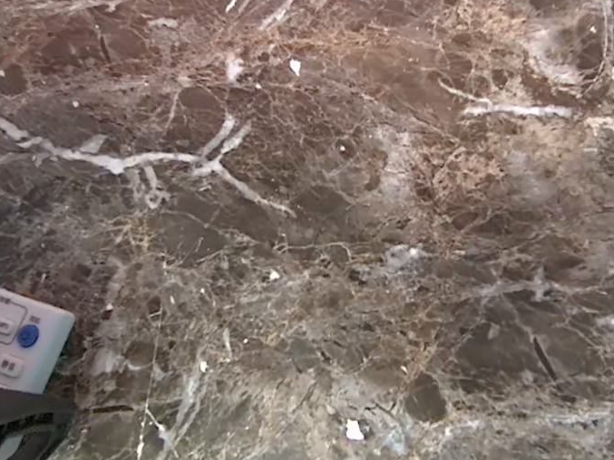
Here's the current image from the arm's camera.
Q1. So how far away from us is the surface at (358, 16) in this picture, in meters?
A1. Roughly 0.296 m.

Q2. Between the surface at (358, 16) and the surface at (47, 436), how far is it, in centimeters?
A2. Roughly 21.6 cm.

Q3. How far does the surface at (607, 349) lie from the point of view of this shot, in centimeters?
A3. Roughly 23.5 cm.

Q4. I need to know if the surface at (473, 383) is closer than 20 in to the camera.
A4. Yes.

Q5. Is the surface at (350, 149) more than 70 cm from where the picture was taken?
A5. No.

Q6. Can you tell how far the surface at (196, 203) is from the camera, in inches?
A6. Roughly 11.1 in.

